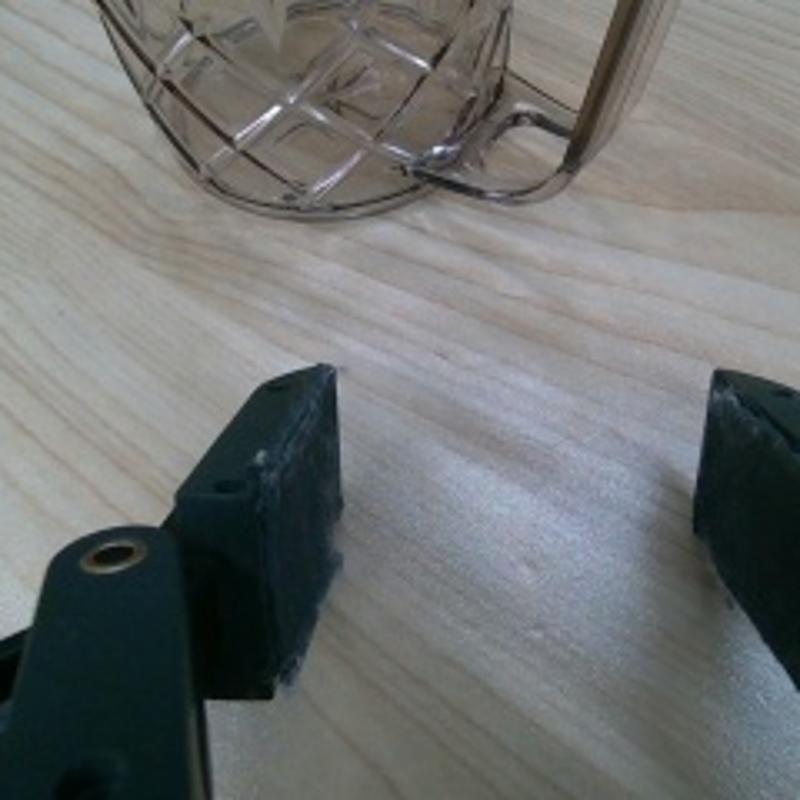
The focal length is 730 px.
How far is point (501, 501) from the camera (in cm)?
10.8
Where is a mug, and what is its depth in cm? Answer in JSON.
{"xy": [331, 108], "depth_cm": 11.5}
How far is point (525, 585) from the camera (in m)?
0.102
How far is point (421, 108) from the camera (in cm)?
12.1
